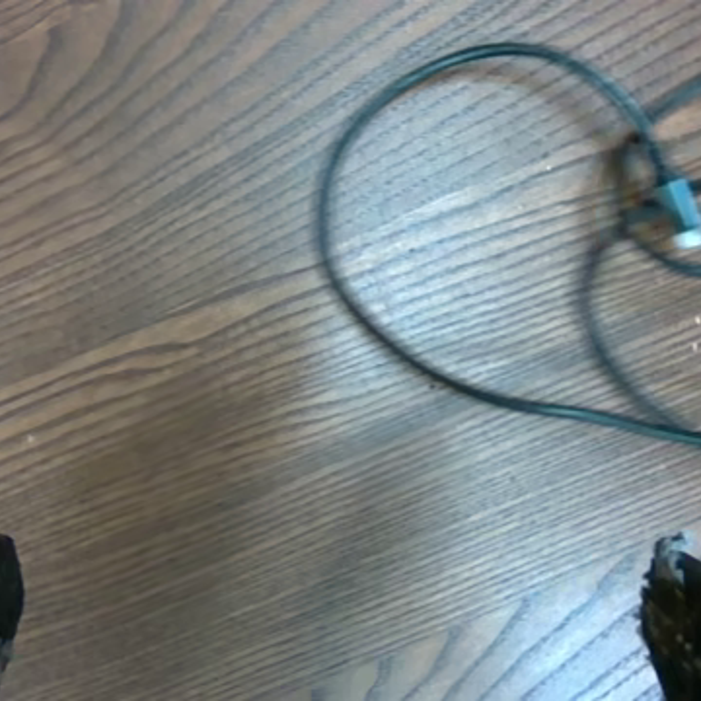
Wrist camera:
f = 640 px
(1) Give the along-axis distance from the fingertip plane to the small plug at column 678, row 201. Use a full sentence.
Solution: Only counting the approach direction, the small plug at column 678, row 201 is forward of the fingertip plane by 18.1cm.
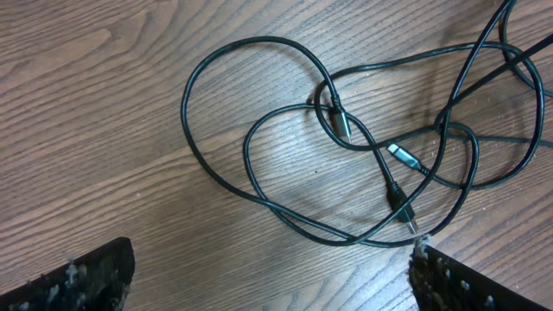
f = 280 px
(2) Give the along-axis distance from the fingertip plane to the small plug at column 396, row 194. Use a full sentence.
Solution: Only counting the approach direction, the small plug at column 396, row 194 is forward of the fingertip plane by 13.8cm.
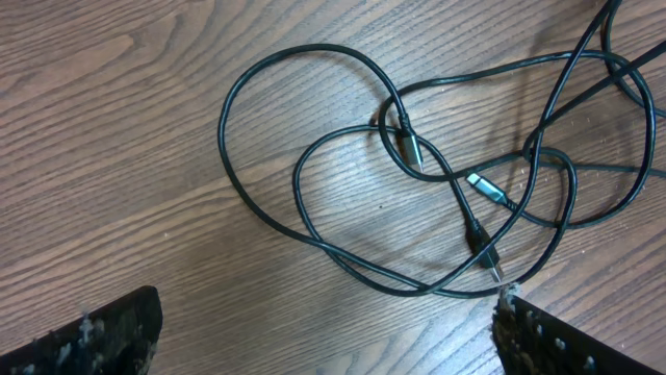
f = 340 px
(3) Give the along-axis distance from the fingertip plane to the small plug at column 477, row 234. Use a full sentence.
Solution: Only counting the approach direction, the small plug at column 477, row 234 is forward of the fingertip plane by 13.8cm.
